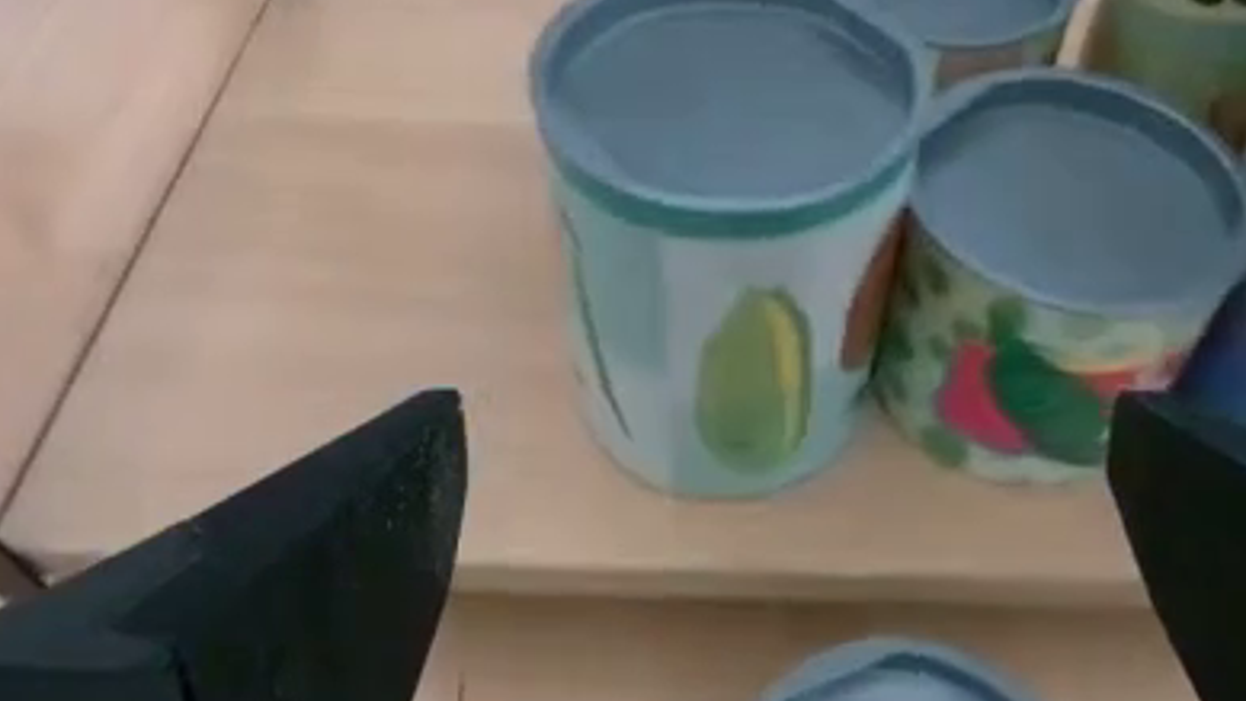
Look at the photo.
Please estimate the real-world length of the short green-dotted can located at (x=1087, y=216), taking its longest visible dimension.
A: 15.1 cm B: 28.0 cm C: 8.2 cm
C: 8.2 cm
Not the length, the width: how wide is the short green-dotted can located at (x=1087, y=216)?
A: 5.2 cm B: 2.6 cm
A: 5.2 cm
Tell me the distance between the camera and the short green-dotted can located at (x=1087, y=216).
A: 19.1 cm B: 30.3 cm C: 48.2 cm
A: 19.1 cm
